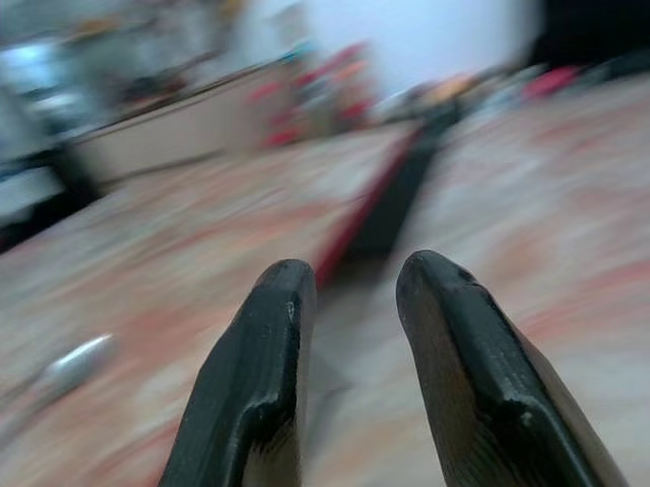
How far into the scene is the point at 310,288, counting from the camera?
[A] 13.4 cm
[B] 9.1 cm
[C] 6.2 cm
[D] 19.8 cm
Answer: B
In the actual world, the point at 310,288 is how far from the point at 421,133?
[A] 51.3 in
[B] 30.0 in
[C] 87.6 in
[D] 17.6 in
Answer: B
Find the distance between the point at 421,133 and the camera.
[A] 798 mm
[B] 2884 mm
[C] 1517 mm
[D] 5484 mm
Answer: A
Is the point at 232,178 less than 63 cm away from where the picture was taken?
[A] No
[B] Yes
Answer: A
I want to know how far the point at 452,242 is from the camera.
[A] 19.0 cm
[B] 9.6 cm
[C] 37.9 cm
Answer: C
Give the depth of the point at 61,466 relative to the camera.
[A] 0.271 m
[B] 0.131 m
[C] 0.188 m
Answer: A
